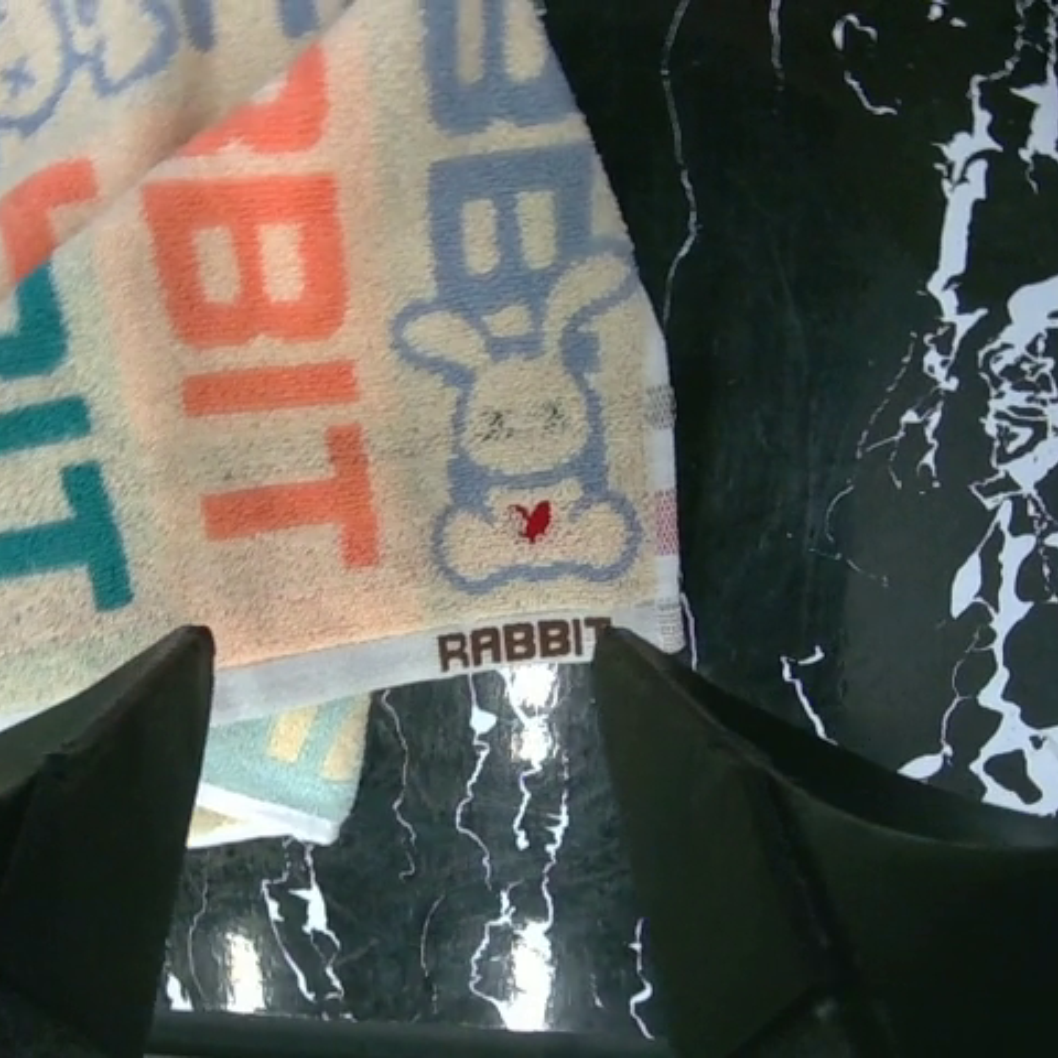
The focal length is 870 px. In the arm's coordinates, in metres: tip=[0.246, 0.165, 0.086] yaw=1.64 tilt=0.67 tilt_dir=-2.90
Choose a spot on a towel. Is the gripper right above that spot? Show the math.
Towel: pixel (327, 406)
Where the gripper would land: (442, 559)
Gap right in the picture ~ -0.025 m
Gap up in the picture ~ 0.038 m
Picture right, in the arm's axes = (cos(yaw), sin(yaw)) = (cos(1.64), sin(1.64)) = (-0.069, 0.998)
Picture up, in the arm's axes = (-sin(yaw), cos(yaw)) = (-0.998, -0.069)
Move = gap right * picture right + gap up * picture up = -0.025 * (-0.069, 0.998) + 0.038 * (-0.998, -0.069) = (-0.036, -0.028) m
New position = tip + move = (0.246, 0.165) + (-0.036, -0.028) = (0.210, 0.137) m
Length of the move = sqrt((-0.036)**2 + (-0.028)**2) = 0.046 m
Lined up (within 0.02 m)? 0.046 >= 0.02, so no
